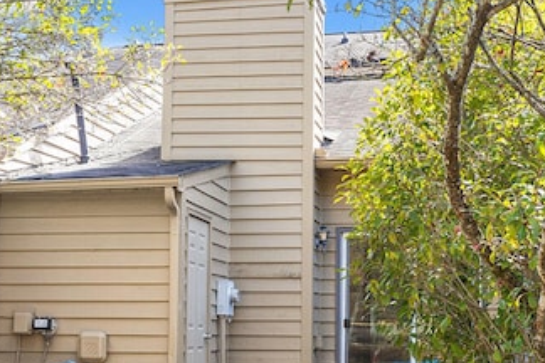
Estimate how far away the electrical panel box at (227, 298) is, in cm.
877.3
